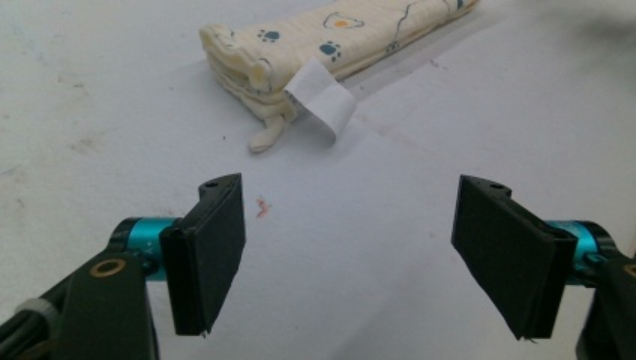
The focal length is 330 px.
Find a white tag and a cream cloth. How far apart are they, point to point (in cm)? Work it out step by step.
White tag: pixel (312, 89), depth ≈ 18.4 cm
Cream cloth: pixel (351, 32), depth ≈ 22.8 cm
Difference in the image plane ≈ 5.9 cm
Depth difference = 22.8 - 18.4 = 4.4 cm
Total distance = √(difference in the image plane² + depth difference²) = √(5.9² + 4.4²) = 7.4 cm
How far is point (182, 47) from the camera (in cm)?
24.4
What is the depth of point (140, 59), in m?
0.230
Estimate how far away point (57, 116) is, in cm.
19.0
